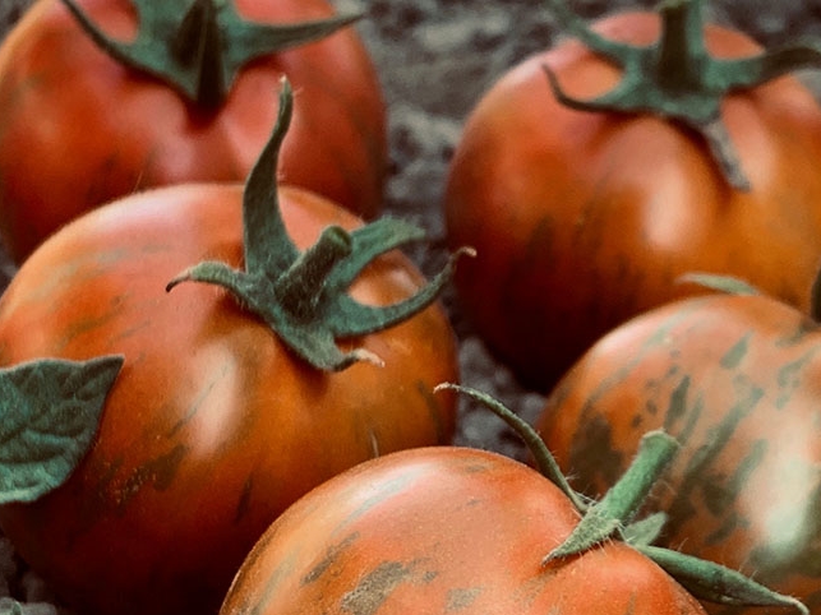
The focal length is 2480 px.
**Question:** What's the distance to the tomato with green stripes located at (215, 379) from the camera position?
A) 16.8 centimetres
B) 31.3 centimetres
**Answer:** B

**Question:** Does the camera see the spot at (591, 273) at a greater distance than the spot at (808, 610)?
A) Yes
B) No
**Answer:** A

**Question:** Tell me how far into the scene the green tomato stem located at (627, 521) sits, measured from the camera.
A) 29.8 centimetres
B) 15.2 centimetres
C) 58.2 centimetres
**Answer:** A

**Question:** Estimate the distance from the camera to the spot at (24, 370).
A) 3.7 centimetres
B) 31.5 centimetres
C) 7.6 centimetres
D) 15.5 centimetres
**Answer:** B

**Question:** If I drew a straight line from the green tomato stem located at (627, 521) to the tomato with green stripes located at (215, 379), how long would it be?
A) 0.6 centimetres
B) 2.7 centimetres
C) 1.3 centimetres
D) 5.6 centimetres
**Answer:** D

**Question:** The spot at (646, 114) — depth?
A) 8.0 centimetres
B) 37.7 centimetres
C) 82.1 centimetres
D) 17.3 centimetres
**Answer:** B

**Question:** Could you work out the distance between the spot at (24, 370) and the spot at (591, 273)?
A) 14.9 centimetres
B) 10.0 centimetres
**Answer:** B

